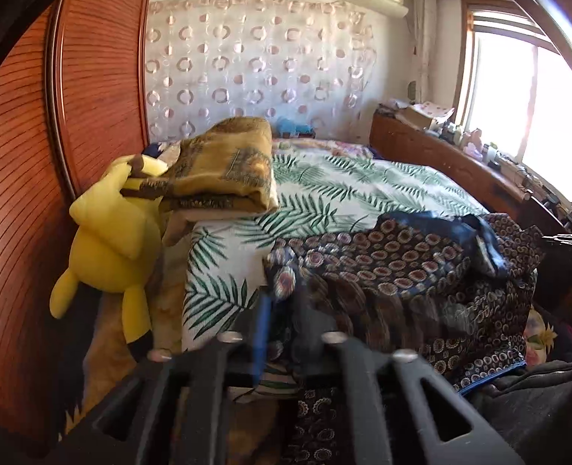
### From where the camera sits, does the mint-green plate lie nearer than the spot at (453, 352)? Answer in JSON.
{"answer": null}

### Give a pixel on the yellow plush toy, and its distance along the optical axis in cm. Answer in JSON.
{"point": [110, 229], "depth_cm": 32}

